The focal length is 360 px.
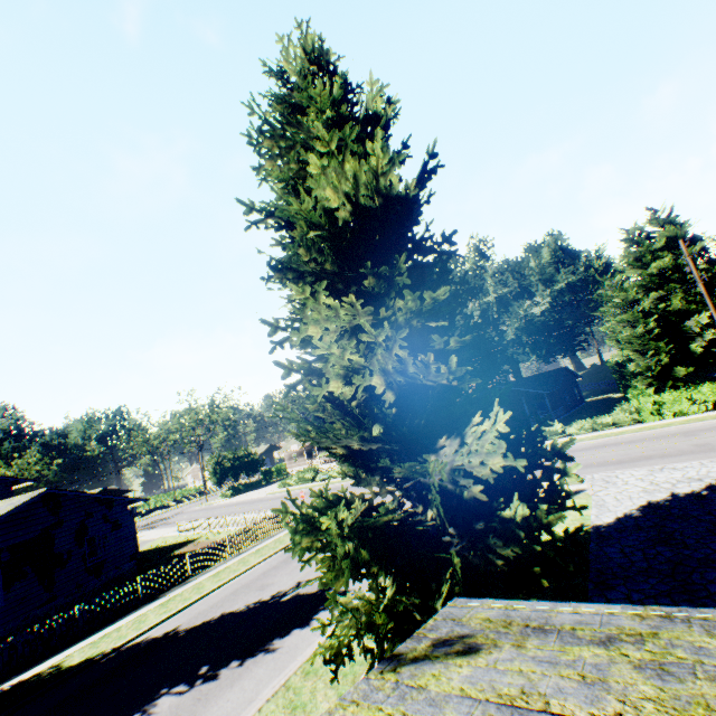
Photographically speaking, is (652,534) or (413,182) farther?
(652,534)

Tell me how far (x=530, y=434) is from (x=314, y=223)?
7214 millimetres

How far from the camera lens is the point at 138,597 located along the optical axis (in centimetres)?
1719

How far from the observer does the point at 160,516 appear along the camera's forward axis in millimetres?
55438

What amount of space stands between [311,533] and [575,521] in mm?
11490

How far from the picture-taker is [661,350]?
3516 centimetres

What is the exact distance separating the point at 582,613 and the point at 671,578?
8.68 metres

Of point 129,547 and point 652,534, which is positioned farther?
point 129,547

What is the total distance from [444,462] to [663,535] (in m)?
9.36

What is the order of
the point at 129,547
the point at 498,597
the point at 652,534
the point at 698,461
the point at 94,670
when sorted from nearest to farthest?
the point at 498,597, the point at 652,534, the point at 94,670, the point at 698,461, the point at 129,547

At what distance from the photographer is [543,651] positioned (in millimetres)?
2633

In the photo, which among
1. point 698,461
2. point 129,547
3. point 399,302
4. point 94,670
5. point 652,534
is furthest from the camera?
point 129,547

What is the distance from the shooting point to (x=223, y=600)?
15.2 m

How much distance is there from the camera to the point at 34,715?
34.3 ft

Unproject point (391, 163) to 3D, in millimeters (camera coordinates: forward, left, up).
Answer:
(8133, -750, 4410)

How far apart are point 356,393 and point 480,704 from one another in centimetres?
688

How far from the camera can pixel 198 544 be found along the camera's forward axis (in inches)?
1091

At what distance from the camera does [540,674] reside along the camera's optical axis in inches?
93.0

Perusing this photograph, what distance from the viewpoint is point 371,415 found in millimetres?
8109

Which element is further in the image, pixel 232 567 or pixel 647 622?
pixel 232 567

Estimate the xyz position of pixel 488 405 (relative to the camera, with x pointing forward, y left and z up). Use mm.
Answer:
(8406, -3060, -1116)

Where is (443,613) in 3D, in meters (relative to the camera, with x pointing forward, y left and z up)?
(3.64, -0.87, -2.60)

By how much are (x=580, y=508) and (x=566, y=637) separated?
17.0ft
